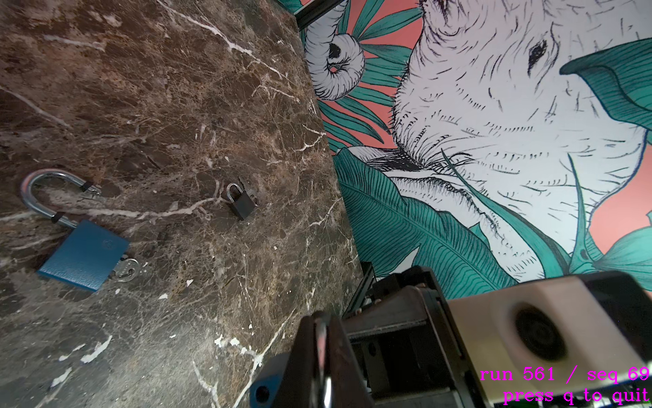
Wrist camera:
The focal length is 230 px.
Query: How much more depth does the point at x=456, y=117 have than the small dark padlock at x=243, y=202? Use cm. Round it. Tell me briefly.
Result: It's 22 cm farther away.
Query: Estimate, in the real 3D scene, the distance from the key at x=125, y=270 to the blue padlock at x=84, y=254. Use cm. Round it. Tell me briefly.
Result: 4 cm or so.
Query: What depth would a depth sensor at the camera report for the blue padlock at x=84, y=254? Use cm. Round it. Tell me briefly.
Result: The depth is 19 cm.
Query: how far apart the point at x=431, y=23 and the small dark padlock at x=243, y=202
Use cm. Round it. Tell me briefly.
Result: 58 cm or so.
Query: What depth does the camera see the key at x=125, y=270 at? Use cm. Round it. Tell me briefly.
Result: Looks like 22 cm.
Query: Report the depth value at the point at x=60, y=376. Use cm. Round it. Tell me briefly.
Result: 17 cm, roughly.
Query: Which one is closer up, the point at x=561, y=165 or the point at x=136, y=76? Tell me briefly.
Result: That would be the point at x=136, y=76.
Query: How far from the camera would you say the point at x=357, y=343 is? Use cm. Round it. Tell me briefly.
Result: Roughly 16 cm.
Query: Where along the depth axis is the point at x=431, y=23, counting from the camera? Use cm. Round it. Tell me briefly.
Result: 54 cm from the camera.
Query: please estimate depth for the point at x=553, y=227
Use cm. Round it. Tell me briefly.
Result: Its depth is about 52 cm.
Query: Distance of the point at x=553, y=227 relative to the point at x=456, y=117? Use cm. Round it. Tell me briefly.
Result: ~32 cm
